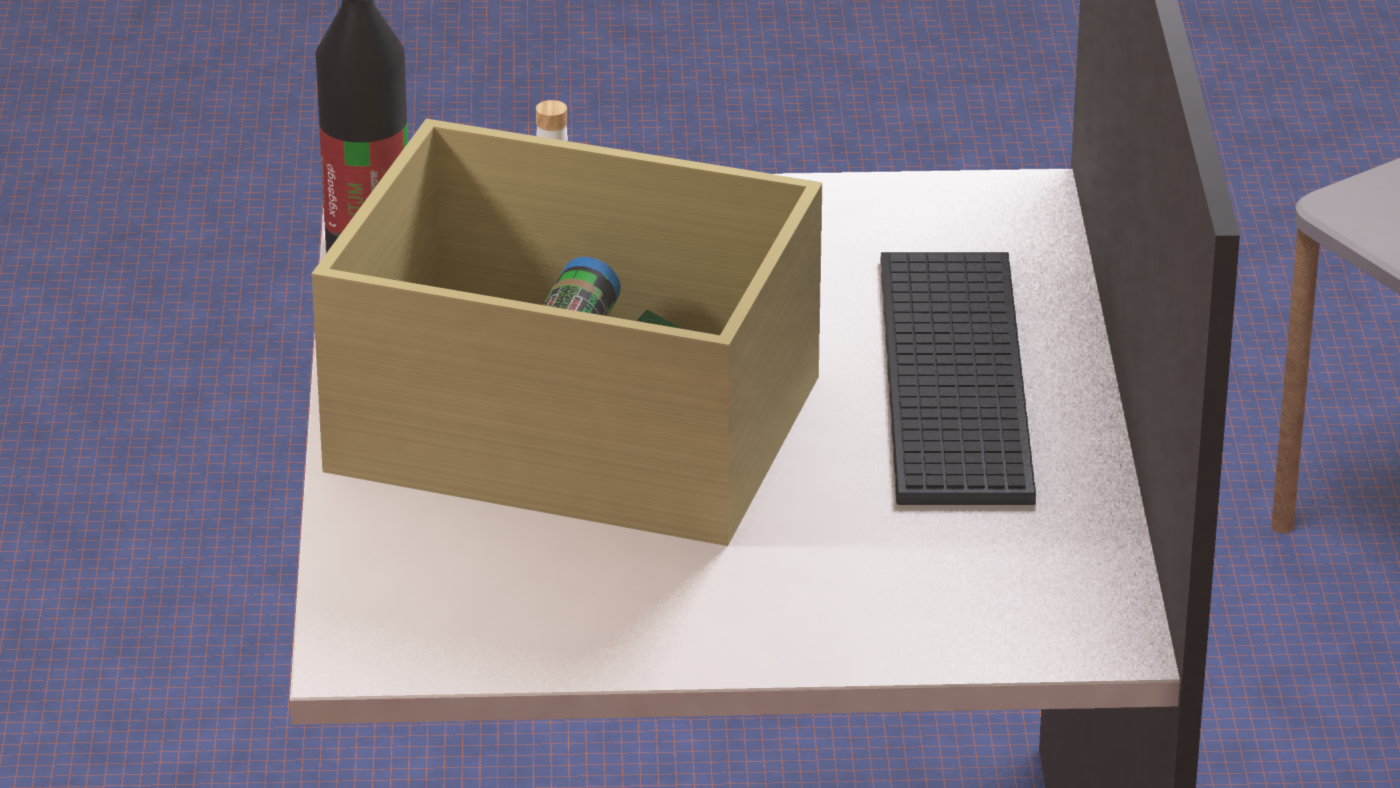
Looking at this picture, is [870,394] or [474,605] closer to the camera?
[474,605]

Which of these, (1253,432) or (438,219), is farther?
(1253,432)

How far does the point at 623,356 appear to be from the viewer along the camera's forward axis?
4.008 m

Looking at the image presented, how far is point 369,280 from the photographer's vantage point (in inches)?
159.67

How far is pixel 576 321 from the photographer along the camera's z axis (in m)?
4.003

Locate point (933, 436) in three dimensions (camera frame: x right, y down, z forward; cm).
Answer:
(22.1, 4.0, 420.8)

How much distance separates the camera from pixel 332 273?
406.6cm

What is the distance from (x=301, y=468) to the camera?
18.295 ft

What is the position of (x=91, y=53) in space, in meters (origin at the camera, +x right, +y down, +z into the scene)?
(-0.887, -0.496, 6.477)

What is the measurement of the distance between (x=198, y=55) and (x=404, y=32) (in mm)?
305

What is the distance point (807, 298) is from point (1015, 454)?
24.8 centimetres

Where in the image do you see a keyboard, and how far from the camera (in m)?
(955, 380), 4.295 m

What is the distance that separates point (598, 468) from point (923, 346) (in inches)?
16.53

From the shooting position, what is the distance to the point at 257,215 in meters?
6.093

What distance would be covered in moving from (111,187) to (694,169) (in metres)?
2.093

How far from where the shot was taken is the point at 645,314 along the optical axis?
13.983 ft

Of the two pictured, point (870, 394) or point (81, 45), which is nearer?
point (870, 394)

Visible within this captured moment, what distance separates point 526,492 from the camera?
13.532ft
